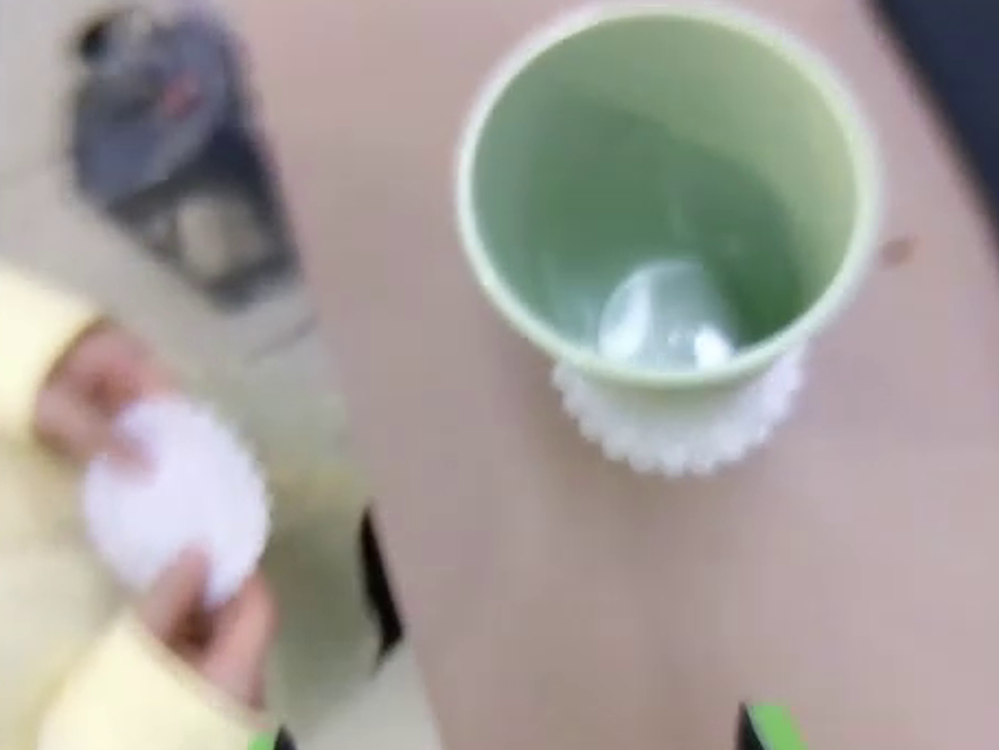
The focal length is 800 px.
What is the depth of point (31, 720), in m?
0.293
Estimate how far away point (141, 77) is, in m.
0.975
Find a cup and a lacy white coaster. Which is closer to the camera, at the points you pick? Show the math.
Cup: pixel (669, 174), depth ≈ 22.4 cm
Lacy white coaster: pixel (669, 433), depth ≈ 30.1 cm
Comparison: 22.4 < 30.1
Closer: cup
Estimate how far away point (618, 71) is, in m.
0.171
